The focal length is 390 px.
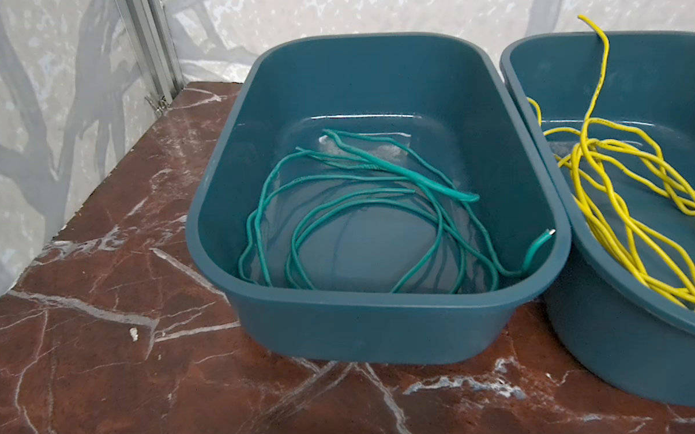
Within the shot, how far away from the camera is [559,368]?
19.3 cm

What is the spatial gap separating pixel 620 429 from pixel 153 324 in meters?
0.233

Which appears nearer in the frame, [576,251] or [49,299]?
[576,251]

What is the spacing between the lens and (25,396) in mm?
176

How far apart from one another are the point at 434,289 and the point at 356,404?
0.076 meters

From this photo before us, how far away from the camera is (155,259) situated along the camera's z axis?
24.2 centimetres

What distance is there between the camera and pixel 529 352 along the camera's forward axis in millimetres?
199

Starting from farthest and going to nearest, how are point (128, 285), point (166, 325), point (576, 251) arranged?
point (128, 285) > point (166, 325) > point (576, 251)

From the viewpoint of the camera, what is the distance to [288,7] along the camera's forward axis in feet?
1.346

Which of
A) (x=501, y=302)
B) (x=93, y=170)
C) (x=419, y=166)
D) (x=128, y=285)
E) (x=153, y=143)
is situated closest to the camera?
(x=501, y=302)

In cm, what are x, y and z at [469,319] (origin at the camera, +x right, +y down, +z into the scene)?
(4.5, 3.7, 15.0)

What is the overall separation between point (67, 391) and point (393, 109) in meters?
0.295

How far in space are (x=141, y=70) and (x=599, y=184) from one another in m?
0.449

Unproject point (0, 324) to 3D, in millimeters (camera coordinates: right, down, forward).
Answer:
(-204, 59, 206)

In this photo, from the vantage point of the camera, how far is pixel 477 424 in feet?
0.568

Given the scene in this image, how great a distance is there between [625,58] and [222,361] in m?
0.339

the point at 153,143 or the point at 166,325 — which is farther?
the point at 153,143

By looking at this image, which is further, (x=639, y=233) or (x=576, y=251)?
(x=639, y=233)

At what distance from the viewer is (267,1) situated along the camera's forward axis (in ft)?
1.342

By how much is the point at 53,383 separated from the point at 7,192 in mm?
183

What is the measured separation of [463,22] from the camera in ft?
1.316

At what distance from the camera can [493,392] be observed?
0.184 m

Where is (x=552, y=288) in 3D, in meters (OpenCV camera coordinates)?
(0.097, 0.033, 0.194)
